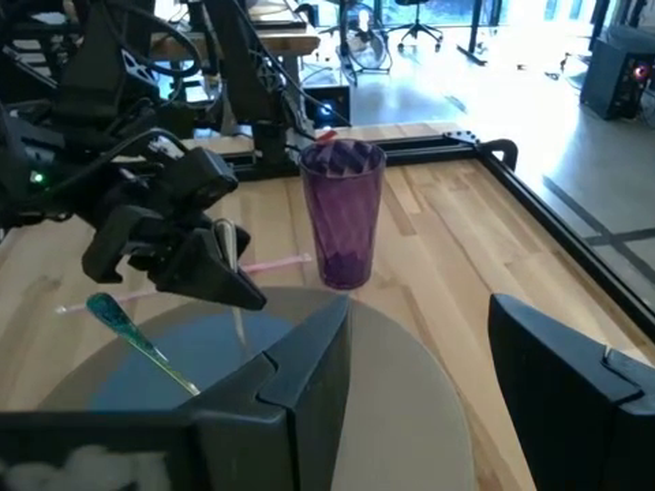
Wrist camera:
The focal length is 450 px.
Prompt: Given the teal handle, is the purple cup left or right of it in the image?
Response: Right.

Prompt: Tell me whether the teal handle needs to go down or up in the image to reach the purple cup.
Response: Up.

